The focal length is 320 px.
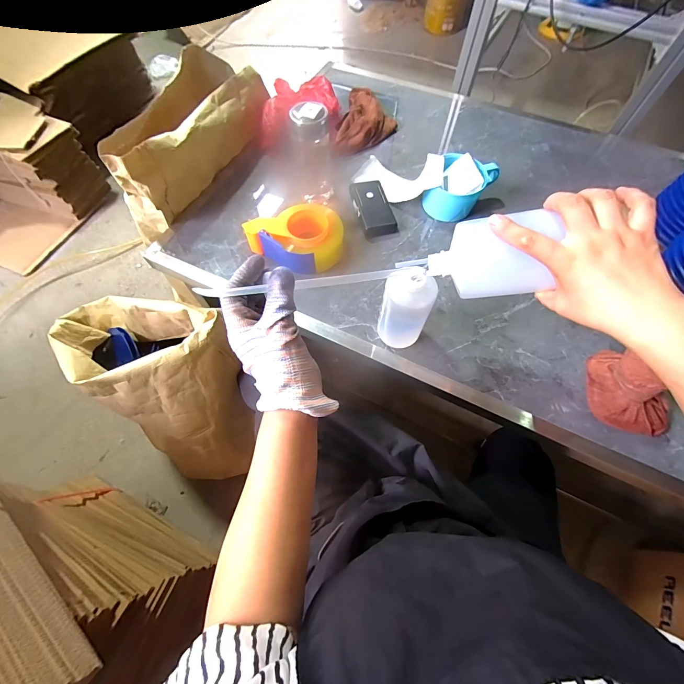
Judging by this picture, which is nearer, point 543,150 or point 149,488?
point 543,150

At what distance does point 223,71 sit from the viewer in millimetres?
713

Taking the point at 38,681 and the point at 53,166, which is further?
the point at 53,166

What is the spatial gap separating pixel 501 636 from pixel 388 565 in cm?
10.6

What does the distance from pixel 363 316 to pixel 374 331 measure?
3.6 centimetres

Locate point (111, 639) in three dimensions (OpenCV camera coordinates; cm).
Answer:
(-37.1, 47.8, 52.0)

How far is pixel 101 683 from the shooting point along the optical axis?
20.99 inches

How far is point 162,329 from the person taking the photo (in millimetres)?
686

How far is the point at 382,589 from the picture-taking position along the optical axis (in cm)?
25.0

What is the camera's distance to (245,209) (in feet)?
2.263

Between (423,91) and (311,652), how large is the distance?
3.710ft

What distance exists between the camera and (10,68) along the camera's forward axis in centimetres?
121.5

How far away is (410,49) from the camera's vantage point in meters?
1.890

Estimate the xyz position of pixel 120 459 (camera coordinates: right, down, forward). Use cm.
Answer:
(-61.4, 32.7, 89.7)

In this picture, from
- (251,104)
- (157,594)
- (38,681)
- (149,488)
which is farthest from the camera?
(149,488)

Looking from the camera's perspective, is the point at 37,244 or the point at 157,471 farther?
the point at 37,244

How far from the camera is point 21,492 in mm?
625

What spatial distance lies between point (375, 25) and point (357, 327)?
7.816 feet

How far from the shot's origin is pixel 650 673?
17.3 cm

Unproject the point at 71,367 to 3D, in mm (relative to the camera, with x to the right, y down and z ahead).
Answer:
(-450, 42, 539)

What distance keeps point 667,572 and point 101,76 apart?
240.8 cm

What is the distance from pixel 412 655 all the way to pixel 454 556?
9.2cm

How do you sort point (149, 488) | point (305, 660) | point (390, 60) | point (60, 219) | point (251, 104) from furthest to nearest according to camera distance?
point (390, 60)
point (60, 219)
point (149, 488)
point (251, 104)
point (305, 660)
